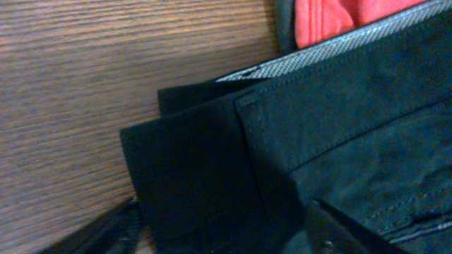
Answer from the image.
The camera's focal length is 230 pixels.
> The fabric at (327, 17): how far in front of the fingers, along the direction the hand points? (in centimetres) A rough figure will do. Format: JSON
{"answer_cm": 6}
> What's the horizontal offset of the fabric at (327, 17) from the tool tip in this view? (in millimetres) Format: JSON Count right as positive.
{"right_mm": 54}
